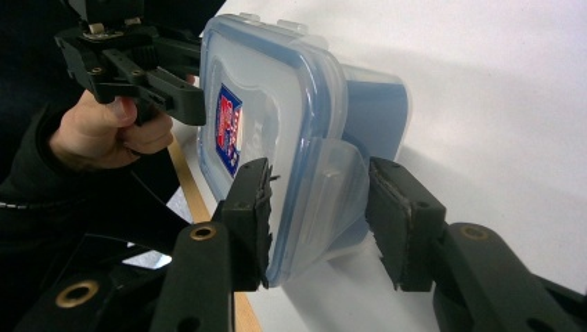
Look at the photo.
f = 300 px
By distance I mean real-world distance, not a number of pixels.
Work out how far pixel (17, 173) is from pixel (385, 94).
About 34.6 cm, straight-line.

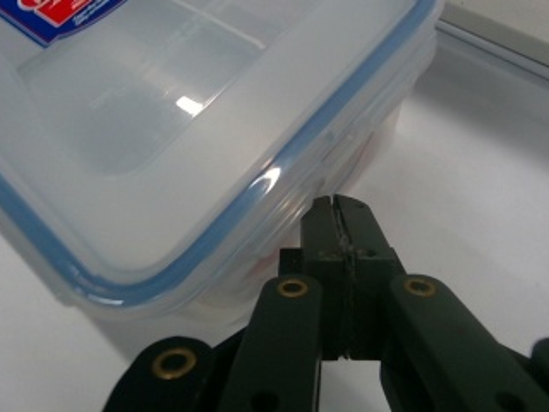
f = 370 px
Work out how far pixel (424, 98) is from pixel (6, 339).
About 19.7 cm, straight-line.

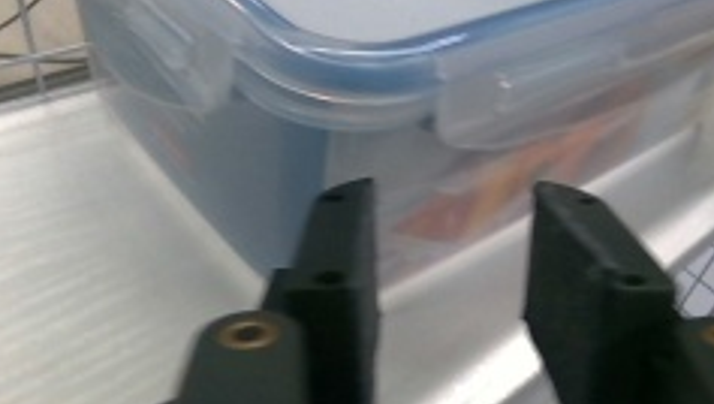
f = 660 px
Work out how far pixel (347, 55) is from pixel (28, 378).
About 9.2 cm, straight-line.

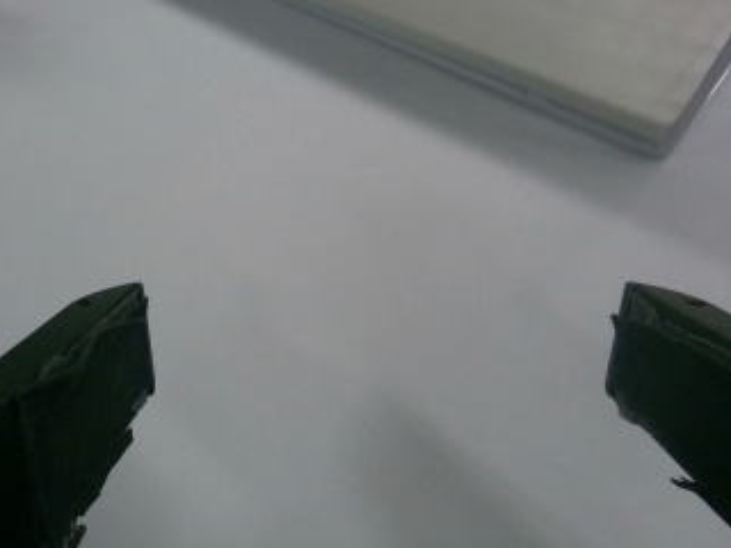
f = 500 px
Work out how far pixel (613, 428) is from pixel (501, 457).
About 3.6 cm, straight-line.

